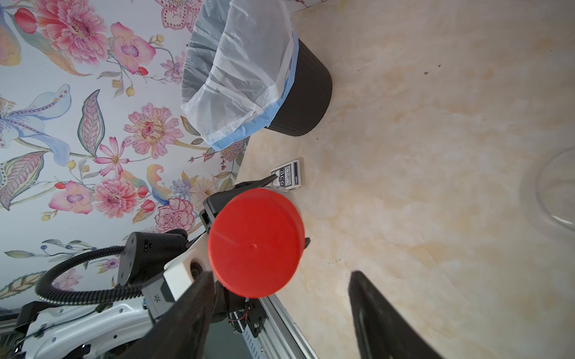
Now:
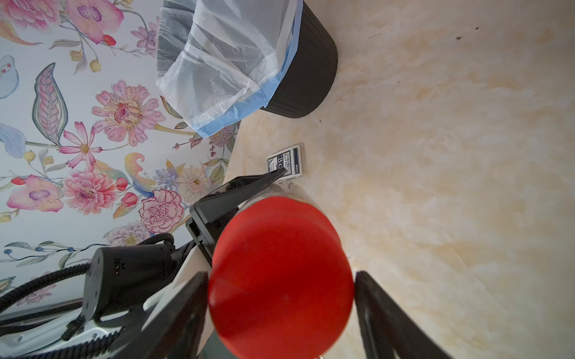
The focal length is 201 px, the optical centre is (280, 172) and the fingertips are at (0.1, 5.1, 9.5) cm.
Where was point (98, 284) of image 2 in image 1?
[132, 257]
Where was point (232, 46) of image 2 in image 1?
[242, 80]
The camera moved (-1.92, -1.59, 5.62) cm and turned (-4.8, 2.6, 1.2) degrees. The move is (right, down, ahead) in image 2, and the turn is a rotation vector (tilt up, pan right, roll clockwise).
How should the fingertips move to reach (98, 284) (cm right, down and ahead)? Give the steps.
In image 1: (132, 257)
Lens distortion: small
Corrected for the turn = (132, 257) rotated by (4.8, -2.6, -1.2) degrees = (124, 243)
Shift in y = 243 - 284 = -41 px
Pixels from centre = 243 - 172 = 71 px
Depth = (focal length · move down - pixels from centre · move ahead) / shift = (201 · (-1.59) - 71 · 5.62) / (-41) = (-319.59 - 399.02) / (-41) = -718.61 / (-41) = 17.5 cm
Right of the camera ≈ -15.9 cm
Down from the camera ≈ 9.2 cm
Offset = (right, down, depth) - fingertips = (-15.9, 9.2, 17.5) - (0.1, 5.1, 9.5) = (-16.0, 4.1, 8.0) cm
Between the fingers? no
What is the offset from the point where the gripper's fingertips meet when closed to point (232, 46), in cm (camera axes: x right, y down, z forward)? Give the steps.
In image 1: (242, 80)
Lens distortion: small
Corrected for the turn = (242, 80) rotated by (4.8, -2.6, -1.2) degrees = (228, 59)
Shift in y = 59 - 46 = 13 px
Pixels from centre = 59 - 172 = -113 px
Depth = (focal length · move down - pixels from centre · move ahead) / shift = (201 · (-1.59) - (-113) · 5.62) / 13 = (-319.59 - (-635.06)) / 13 = 315.47 / 13 = 24.3 cm
Right of the camera ≈ -5.8 cm
Down from the camera ≈ -14.2 cm
Offset = (right, down, depth) - fingertips = (-5.8, -14.2, 24.3) - (0.1, 5.1, 9.5) = (-5.9, -19.3, 14.8) cm
Between the fingers? no
